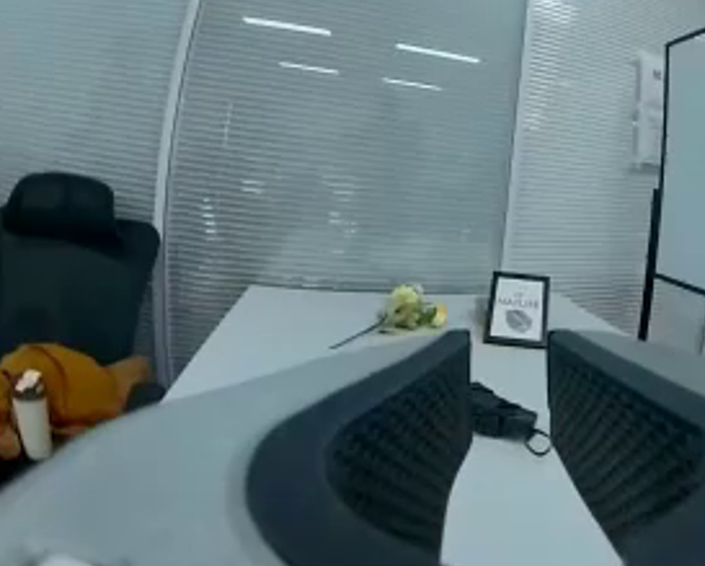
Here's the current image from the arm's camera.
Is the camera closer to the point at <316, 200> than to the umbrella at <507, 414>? No.
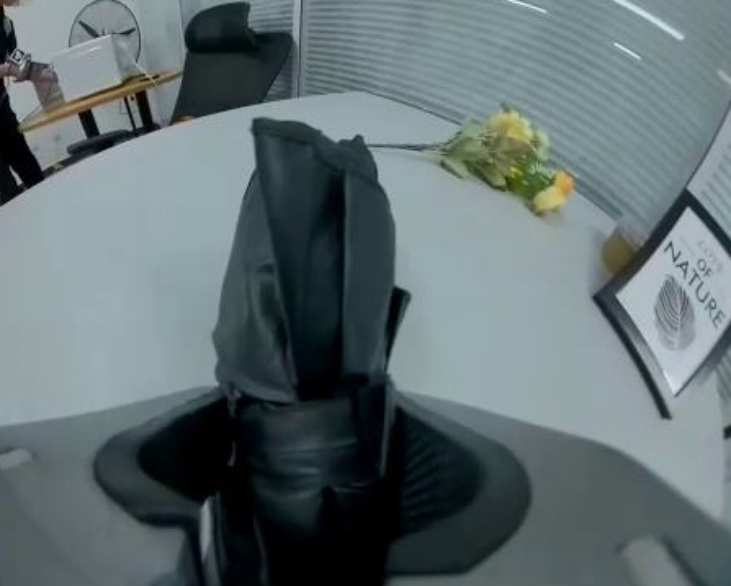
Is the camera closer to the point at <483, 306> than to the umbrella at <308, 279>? No.
